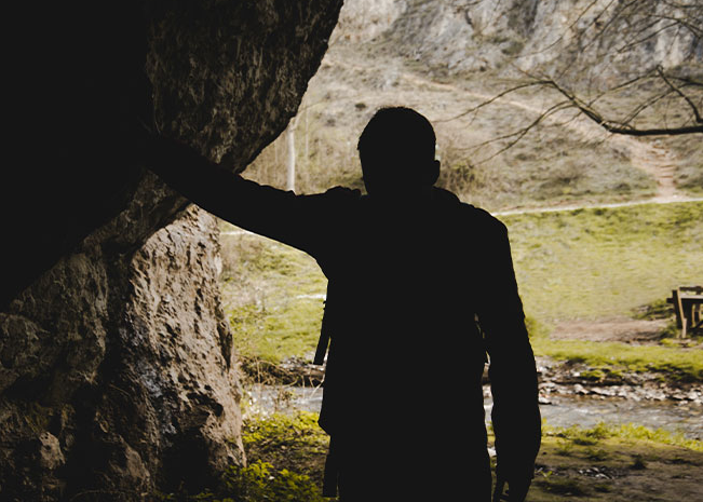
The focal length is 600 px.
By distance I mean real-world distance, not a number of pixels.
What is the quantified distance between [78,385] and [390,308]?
2.72 metres

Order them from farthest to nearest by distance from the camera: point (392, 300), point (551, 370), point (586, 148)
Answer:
point (586, 148) → point (551, 370) → point (392, 300)

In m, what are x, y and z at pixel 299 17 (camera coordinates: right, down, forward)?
(-0.34, -1.52, 3.89)

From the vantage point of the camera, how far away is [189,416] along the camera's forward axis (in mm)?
4623

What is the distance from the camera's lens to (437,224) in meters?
1.69

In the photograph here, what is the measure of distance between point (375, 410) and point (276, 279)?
1660 cm

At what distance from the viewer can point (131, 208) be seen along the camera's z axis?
355cm

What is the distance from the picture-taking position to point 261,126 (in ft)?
13.9

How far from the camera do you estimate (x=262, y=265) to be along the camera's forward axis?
1853cm

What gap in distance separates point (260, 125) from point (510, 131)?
3044cm

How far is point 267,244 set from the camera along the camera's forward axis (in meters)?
19.6

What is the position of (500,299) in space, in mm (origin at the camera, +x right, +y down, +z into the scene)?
(425, 139, 1716)

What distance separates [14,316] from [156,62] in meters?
1.39

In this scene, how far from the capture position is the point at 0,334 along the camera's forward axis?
9.00 ft

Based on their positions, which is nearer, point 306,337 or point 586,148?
point 306,337

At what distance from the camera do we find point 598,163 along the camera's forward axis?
29.0 meters

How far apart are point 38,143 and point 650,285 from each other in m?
17.6

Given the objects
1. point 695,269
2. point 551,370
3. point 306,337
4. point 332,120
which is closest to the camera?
point 551,370

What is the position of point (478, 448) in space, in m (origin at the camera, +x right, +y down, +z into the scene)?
(0.36, 0.55, 1.68)

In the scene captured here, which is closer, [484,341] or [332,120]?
[484,341]

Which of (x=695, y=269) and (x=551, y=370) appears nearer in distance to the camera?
(x=551, y=370)

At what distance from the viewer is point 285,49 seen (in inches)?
157

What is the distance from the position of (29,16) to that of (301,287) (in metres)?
16.0
